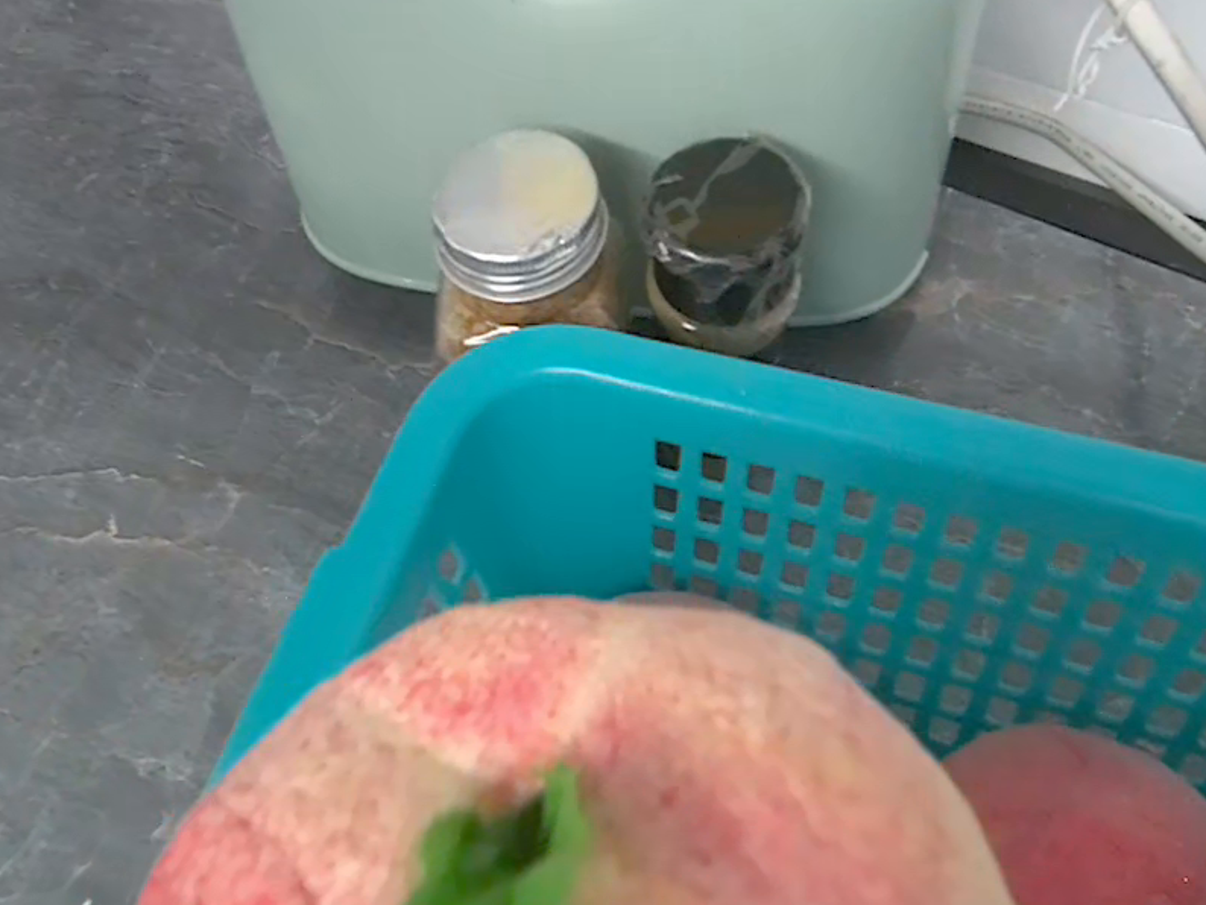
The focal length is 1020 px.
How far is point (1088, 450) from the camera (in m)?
0.202
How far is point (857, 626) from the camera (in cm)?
24.3
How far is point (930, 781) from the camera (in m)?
0.082
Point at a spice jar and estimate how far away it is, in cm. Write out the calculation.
Location: (515, 213)
Opposite edges: (436, 252), (608, 226)
Size in the image = sqrt((608 - 436)^2 + (252 - 226)^2) = 174 px
Real size: about 4.1 cm
Depth = focal length * real size / size in the image = 1020 * 4.1 / 174 = 24.0 cm
